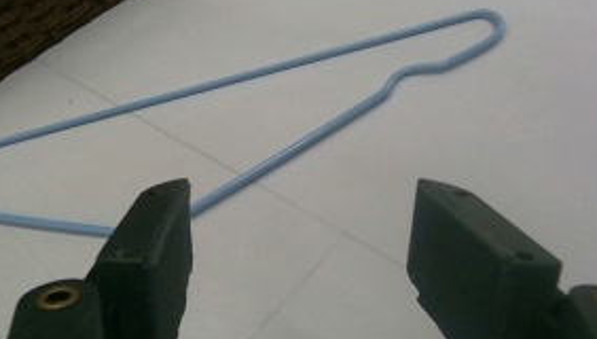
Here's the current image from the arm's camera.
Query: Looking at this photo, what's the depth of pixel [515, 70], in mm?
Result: 240
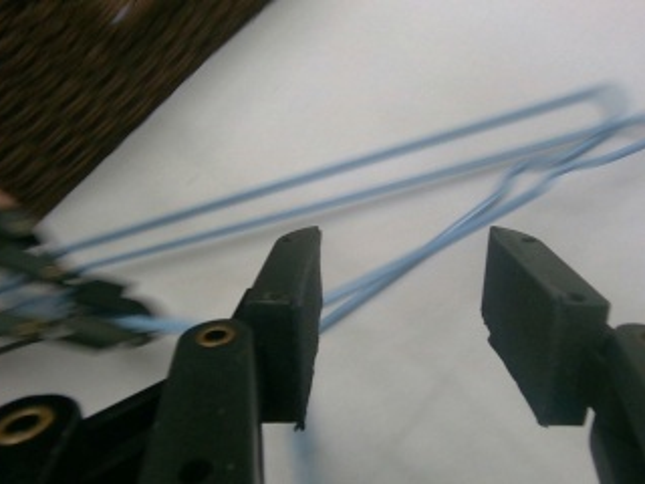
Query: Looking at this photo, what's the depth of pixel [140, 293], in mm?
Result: 273
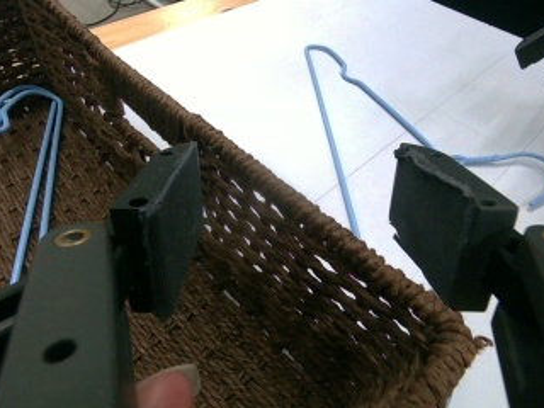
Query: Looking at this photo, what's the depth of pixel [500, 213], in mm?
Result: 76
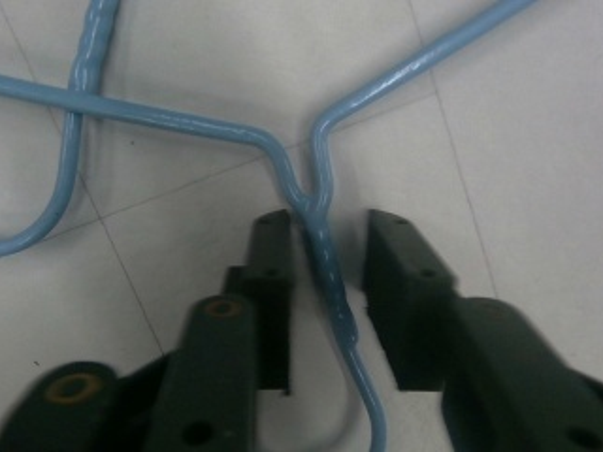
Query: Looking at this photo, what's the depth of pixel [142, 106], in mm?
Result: 99
